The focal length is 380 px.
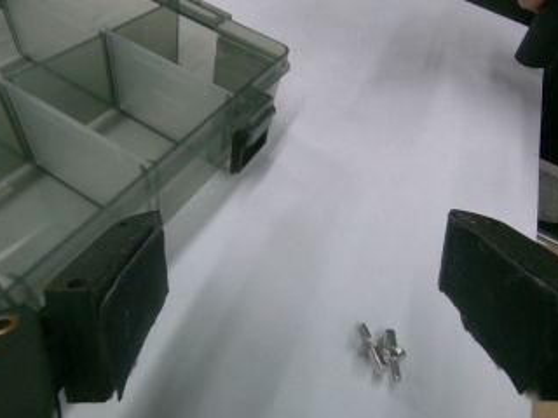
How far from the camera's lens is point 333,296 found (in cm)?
14.9

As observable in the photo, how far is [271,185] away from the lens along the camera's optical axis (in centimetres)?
17.7

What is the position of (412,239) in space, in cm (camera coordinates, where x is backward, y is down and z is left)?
(-17.7, 1.4, -6.1)

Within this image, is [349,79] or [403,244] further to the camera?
[349,79]

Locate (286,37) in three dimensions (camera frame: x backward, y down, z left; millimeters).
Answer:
(-263, -120, -5)

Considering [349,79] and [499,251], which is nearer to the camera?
[499,251]

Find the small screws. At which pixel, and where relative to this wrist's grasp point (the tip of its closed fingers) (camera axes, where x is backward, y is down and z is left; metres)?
(381, 347), offset (-0.024, 0.043, -0.031)

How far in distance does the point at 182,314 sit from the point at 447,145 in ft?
0.59

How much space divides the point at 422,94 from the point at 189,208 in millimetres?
181

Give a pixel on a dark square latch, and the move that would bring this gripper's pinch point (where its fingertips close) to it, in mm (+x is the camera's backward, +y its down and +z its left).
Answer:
(248, 145), offset (-45, -34, 19)

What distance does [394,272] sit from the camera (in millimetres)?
163

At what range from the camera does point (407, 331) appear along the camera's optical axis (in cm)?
14.7

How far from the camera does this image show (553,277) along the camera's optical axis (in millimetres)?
66

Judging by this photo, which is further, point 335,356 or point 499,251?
point 335,356

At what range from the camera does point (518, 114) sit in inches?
10.51

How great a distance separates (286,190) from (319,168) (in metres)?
0.03

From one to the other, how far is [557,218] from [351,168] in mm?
1368

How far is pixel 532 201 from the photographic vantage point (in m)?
0.21

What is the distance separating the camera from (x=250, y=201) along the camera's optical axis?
16.9 centimetres
